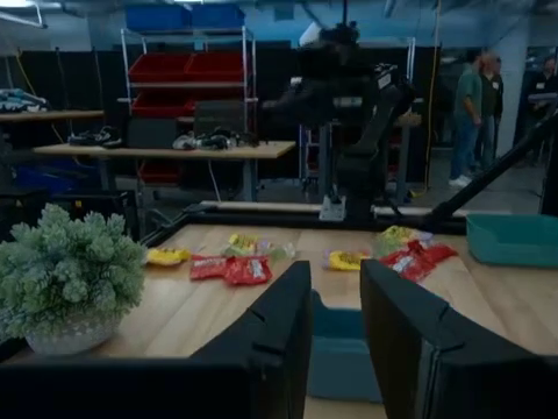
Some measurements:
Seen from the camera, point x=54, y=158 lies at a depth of 332cm.
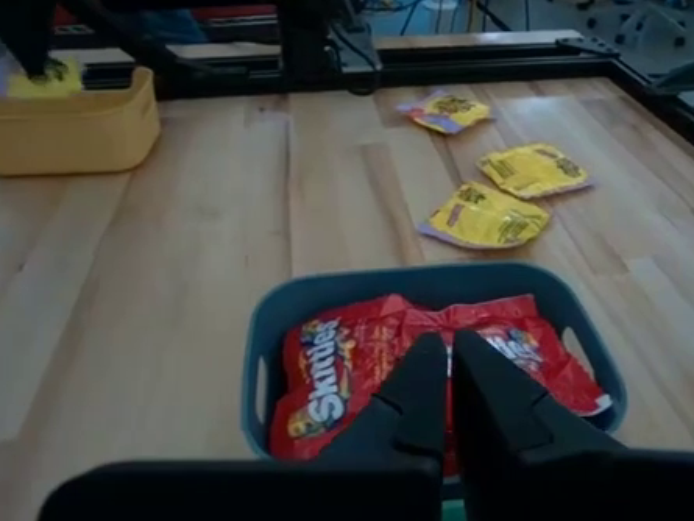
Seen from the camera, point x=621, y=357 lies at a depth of 28cm.
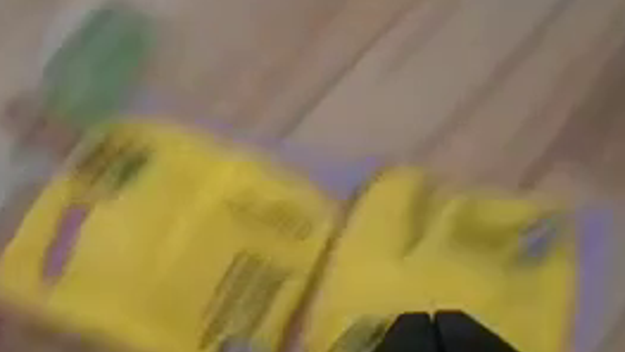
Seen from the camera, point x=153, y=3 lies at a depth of 26cm.
